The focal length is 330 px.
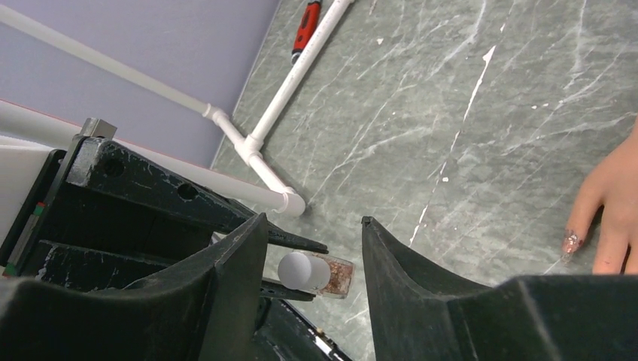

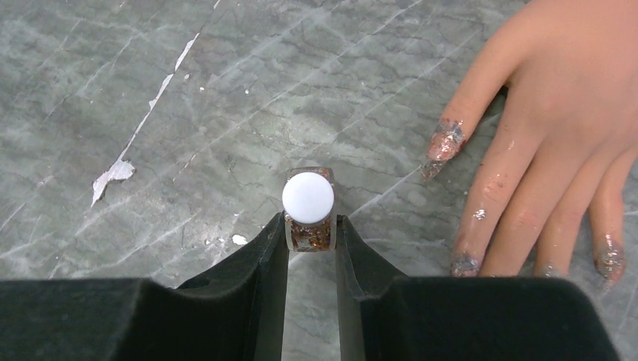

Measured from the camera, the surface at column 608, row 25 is 13.5 cm away.
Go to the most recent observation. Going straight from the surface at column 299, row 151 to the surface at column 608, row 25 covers 14.8 cm.
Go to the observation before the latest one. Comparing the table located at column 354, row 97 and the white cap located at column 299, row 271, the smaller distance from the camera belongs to the white cap.
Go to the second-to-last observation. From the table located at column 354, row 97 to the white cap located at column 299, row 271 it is 41.2 cm.
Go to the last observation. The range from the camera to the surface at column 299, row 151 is 17.9 cm.
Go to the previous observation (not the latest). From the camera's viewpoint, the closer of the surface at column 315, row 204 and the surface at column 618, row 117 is the surface at column 618, row 117.
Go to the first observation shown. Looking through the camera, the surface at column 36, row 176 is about 13.3 cm away.
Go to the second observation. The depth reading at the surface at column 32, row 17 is 19.2 cm.
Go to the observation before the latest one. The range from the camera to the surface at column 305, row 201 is 53.4 cm.
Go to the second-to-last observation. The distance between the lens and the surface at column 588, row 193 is 28.9 cm.
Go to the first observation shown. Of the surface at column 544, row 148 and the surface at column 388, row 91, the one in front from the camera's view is the surface at column 544, row 148.
